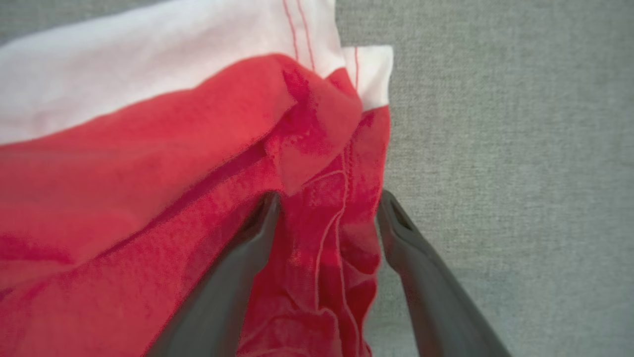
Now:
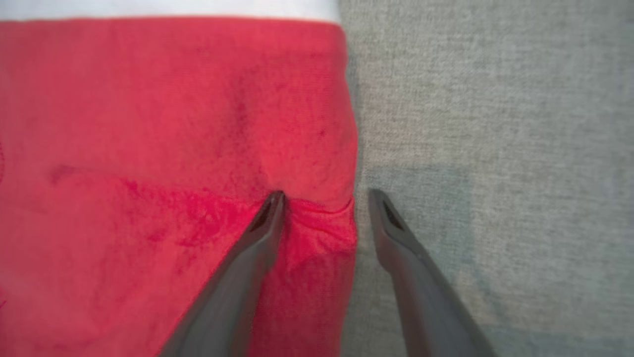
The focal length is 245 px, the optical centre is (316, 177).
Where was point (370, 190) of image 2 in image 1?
moved
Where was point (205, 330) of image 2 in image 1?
on the gripper
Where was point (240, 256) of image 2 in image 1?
on the gripper
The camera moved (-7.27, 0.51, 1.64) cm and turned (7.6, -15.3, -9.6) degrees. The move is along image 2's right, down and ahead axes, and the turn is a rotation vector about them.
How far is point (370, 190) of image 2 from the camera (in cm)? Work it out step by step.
Match in image 1: it moved, so can't triangulate
Depth ~ 9.5 cm
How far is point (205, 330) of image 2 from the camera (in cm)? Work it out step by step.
Match in image 1: it moves with the camera, so can't triangulate
Depth ~ 5.6 cm
